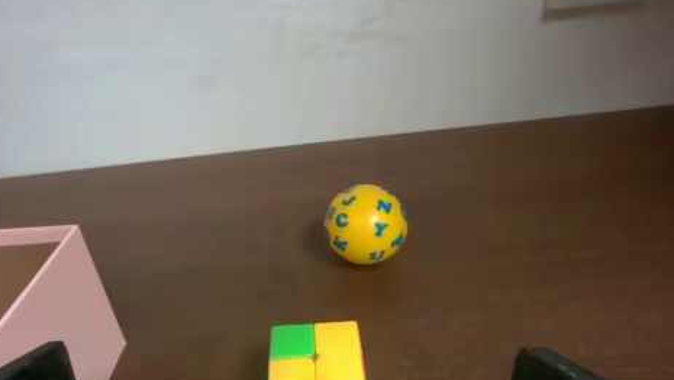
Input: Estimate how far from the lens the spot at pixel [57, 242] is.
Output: roughly 27.2 centimeters
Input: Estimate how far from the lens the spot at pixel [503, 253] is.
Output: roughly 40.3 centimeters
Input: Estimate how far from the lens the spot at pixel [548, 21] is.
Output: roughly 59.3 centimeters
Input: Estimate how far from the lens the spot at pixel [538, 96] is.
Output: roughly 64.0 centimeters
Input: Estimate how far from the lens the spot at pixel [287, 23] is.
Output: roughly 55.3 centimeters
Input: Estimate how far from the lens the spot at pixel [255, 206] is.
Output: roughly 49.2 centimeters
